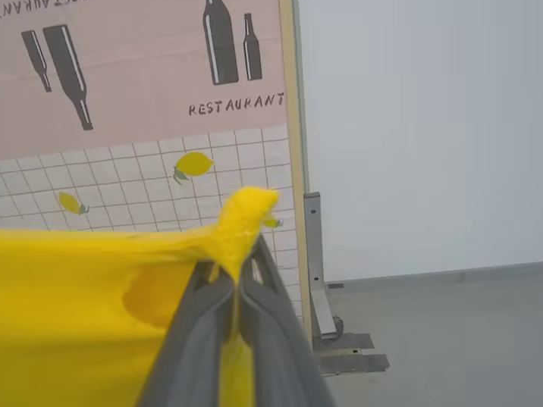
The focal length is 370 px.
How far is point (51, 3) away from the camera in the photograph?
1.872ft

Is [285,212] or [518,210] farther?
[518,210]

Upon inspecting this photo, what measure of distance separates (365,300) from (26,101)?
995mm

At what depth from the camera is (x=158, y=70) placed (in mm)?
637

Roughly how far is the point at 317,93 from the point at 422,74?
22.3cm

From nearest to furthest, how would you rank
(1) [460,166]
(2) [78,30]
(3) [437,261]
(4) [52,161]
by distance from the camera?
(2) [78,30]
(4) [52,161]
(1) [460,166]
(3) [437,261]

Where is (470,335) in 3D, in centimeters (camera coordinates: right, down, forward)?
(49.9, 33.4, 101.3)

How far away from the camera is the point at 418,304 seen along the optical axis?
1.116 meters

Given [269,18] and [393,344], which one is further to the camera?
[393,344]

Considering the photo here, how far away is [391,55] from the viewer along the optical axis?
2.697 ft

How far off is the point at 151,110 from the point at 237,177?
0.687 ft

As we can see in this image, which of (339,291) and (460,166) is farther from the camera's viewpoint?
(339,291)

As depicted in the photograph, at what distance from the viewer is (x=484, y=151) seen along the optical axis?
3.087 ft

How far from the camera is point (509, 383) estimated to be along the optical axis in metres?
0.894

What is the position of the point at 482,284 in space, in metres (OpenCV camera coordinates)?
(0.603, 0.233, 1.158)

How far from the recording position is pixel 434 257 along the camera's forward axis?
42.95 inches

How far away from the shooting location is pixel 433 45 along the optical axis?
81.8 centimetres

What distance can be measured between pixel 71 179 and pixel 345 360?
770 mm

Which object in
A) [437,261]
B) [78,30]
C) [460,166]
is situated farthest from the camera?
[437,261]

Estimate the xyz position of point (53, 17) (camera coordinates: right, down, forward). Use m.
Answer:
(-0.365, -0.314, 0.581)

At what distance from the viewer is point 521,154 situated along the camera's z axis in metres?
0.950

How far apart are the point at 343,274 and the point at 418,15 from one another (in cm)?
67.0

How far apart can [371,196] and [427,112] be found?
0.232m
